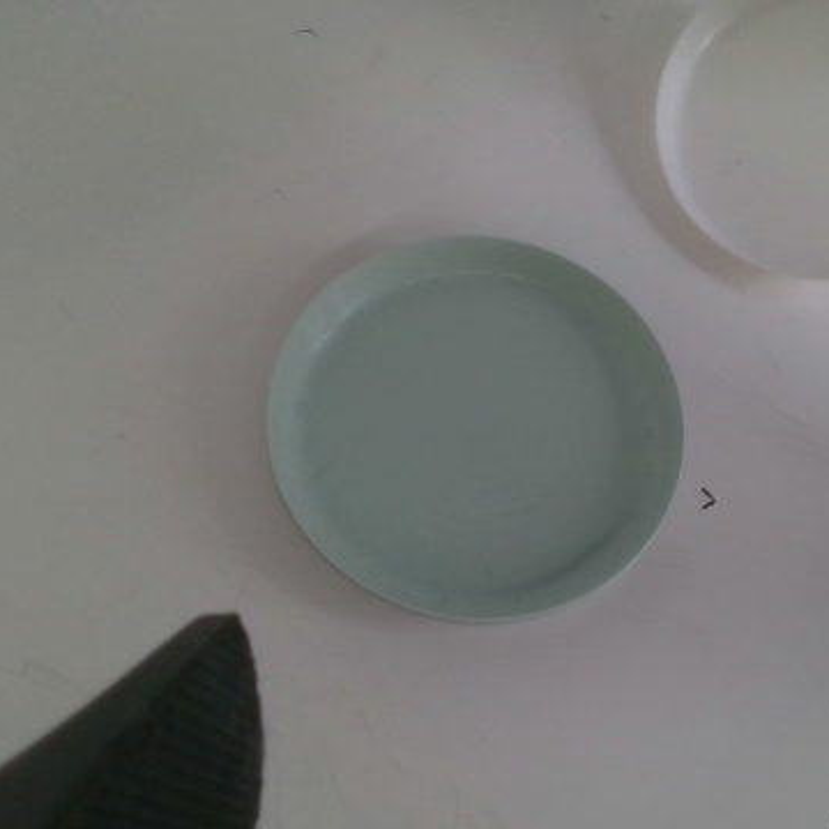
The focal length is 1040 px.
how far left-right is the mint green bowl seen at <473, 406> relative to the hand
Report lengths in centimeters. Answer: Left by 3.9 cm.
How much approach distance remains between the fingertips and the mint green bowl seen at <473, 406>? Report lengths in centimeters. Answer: 36.5 cm.
